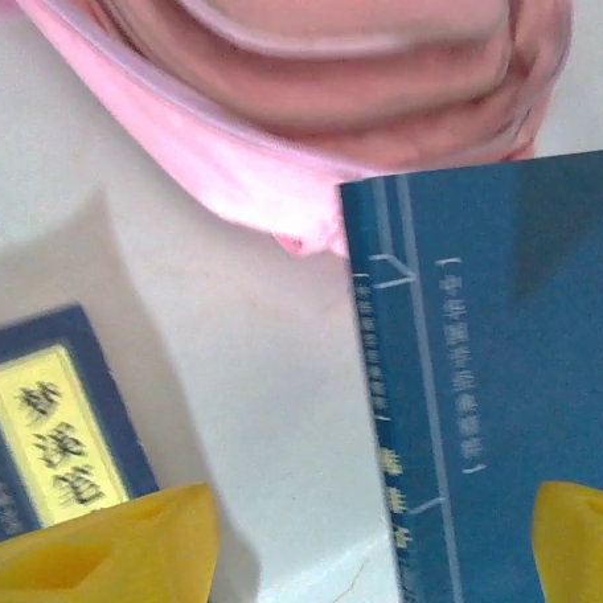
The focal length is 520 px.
forward reach from the jaw tips to the book at pixel <574, 316>	3.8 cm
the book at pixel <574, 316> side relative to gripper (left/right)	right
in-hand camera vertical offset from the tool axis to the book at pixel <574, 316>	up: 1.9 cm
